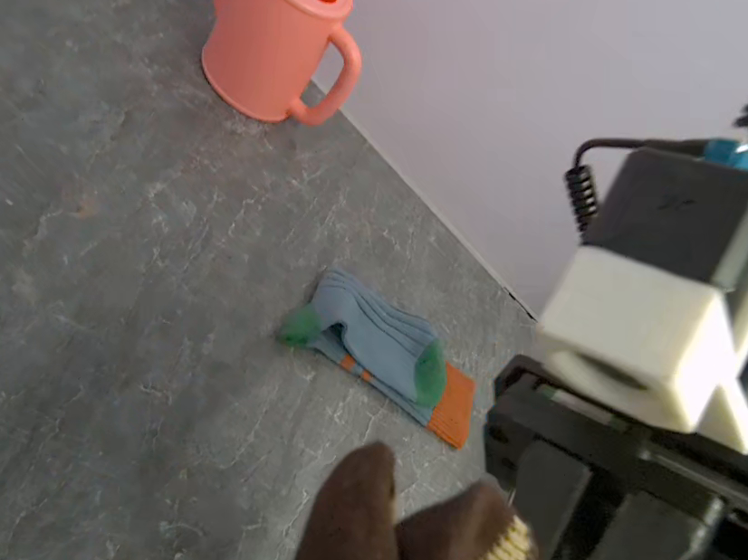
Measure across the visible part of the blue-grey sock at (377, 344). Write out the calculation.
Actual span ≈ 13.9 cm
Edges: (304, 302), (445, 384)
Span in pixels = √((445 − 304)² + (384 − 302)²) = 163 px
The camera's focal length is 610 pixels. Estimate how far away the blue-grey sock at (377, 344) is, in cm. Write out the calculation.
Distance from the camera = focal length × actual span ÷ span in pixels = 610 × 13.9 ÷ 163 = 52.0 cm
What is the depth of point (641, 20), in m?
0.536
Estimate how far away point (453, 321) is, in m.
0.608
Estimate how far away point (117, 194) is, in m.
0.455
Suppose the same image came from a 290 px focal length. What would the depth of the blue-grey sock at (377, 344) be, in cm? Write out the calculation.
Distance from the camera = focal length × actual span ÷ span in pixels = 290 × 13.9 ÷ 163 = 24.7 cm
